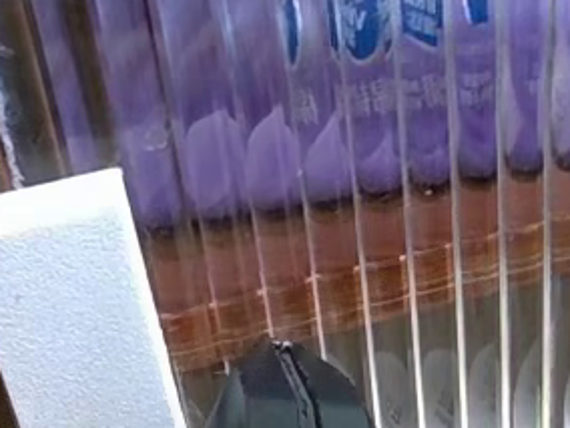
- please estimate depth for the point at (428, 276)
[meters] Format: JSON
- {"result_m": 0.119}
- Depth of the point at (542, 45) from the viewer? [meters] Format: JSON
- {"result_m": 0.117}
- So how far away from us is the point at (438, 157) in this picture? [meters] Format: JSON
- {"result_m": 0.119}
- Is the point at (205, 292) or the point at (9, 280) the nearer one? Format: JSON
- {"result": "point at (9, 280)"}
